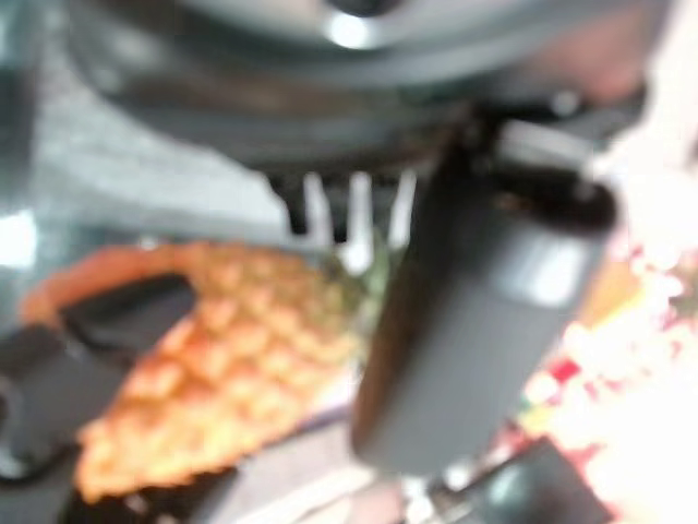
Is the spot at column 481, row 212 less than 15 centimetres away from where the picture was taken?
Yes
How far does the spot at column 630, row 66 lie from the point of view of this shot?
The camera is 6.5 centimetres from the spot at column 630, row 66.
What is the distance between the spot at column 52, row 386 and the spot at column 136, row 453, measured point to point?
4.3 centimetres or so.
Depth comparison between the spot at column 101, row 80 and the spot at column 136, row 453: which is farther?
My answer is the spot at column 136, row 453.
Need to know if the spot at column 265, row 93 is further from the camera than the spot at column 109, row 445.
No
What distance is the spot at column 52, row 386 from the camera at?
Maybe 9.0 centimetres.
